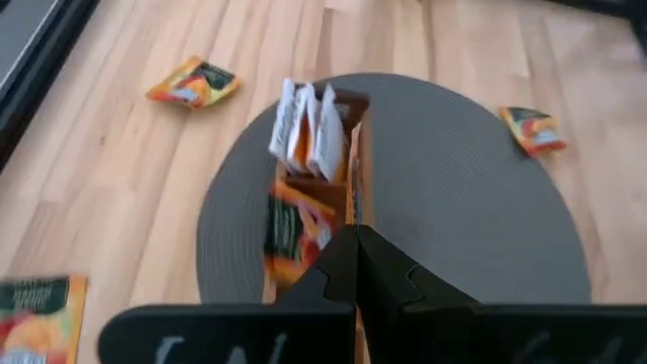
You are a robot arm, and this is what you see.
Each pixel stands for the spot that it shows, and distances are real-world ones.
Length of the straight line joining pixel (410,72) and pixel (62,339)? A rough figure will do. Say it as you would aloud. forty-one centimetres
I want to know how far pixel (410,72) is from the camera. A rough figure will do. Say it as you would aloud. thirty-nine centimetres
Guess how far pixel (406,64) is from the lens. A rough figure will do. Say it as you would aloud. forty centimetres
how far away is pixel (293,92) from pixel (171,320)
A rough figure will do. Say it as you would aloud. twenty-four centimetres
